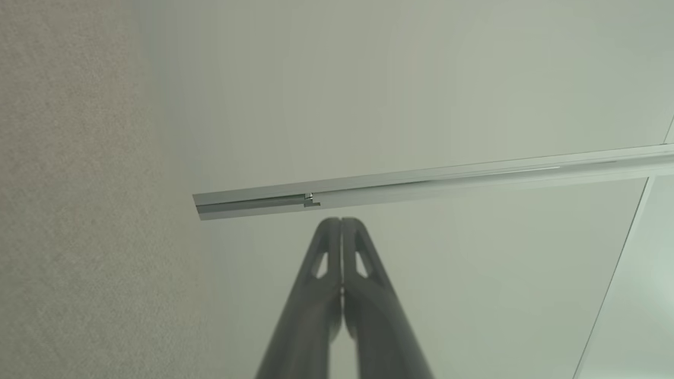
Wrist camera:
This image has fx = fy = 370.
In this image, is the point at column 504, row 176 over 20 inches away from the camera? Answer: yes
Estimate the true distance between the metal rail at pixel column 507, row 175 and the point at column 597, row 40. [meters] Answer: 0.303 meters
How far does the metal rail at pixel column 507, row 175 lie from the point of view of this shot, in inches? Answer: 31.7 inches
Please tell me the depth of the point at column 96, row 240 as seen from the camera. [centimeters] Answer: 23.7 centimeters
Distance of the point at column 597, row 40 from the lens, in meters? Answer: 0.673 meters
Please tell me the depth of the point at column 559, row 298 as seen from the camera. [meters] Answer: 0.995 meters
